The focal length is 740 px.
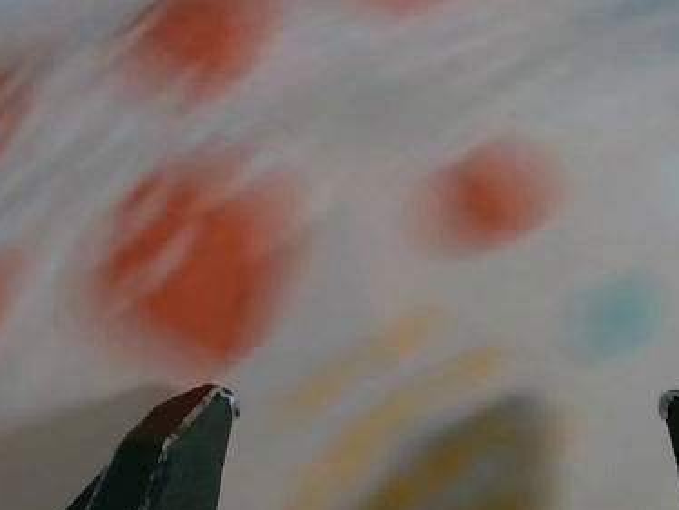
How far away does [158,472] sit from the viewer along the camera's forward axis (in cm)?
8.4

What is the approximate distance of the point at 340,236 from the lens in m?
0.137

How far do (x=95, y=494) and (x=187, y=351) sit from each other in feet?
0.155

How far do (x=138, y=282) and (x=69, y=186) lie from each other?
21 mm

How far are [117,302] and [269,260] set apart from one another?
0.027 m

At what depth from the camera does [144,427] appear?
0.091 m

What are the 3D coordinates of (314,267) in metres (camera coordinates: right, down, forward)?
(-0.004, 0.002, 0.135)

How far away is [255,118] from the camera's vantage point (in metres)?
0.140

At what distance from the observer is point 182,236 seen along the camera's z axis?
13.3cm

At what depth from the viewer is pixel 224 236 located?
0.134 metres

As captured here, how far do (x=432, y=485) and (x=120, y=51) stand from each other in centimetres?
9.8

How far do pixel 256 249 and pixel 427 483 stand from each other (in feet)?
0.171

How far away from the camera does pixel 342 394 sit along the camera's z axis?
0.426ft

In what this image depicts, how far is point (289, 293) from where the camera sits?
0.435ft

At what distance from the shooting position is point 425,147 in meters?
0.144

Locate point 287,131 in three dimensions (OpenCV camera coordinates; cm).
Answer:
(-0.9, -2.3, 14.1)

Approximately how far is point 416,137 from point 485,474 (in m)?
0.066

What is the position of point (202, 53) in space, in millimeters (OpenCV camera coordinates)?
(-25, -37, 144)
